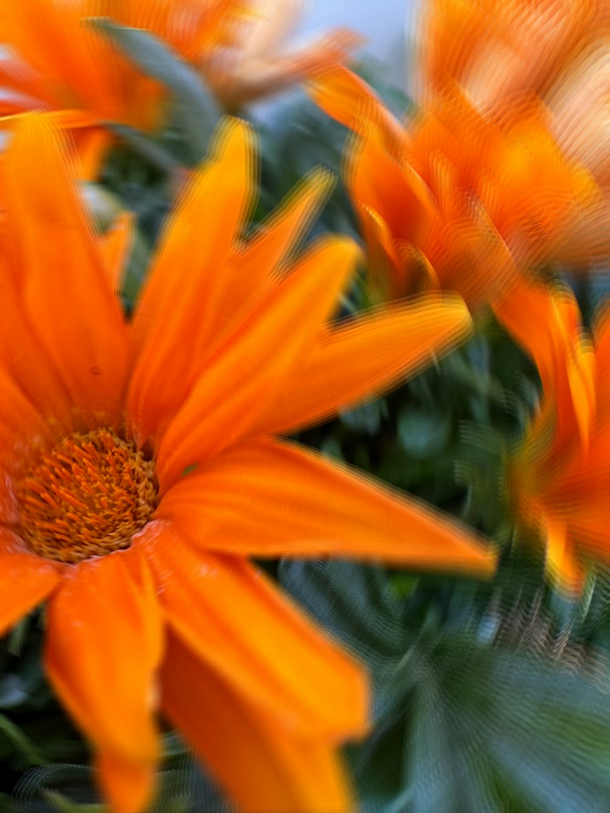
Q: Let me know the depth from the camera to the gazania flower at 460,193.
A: 0.140 m
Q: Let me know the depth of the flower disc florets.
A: 0.136 m
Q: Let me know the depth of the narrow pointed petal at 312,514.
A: 0.113 m
